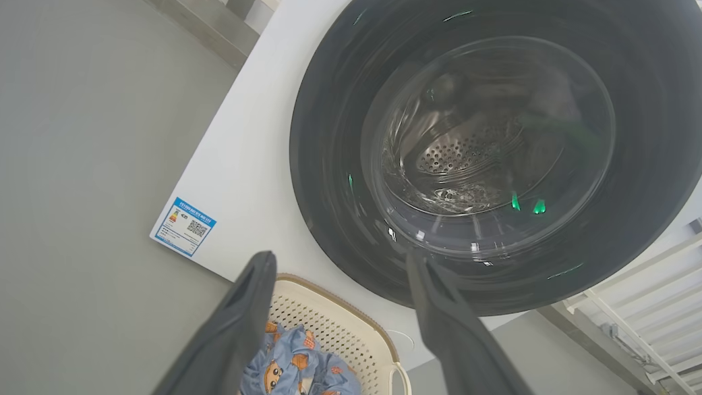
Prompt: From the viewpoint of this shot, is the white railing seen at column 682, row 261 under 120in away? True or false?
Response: True.

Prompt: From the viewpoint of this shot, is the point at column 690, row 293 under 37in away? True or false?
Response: False.

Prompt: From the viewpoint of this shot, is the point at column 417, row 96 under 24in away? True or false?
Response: True.

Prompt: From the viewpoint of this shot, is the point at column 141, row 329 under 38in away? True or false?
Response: True.

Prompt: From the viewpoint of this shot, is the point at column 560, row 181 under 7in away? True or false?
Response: False.

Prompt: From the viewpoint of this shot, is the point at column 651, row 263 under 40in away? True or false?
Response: False.

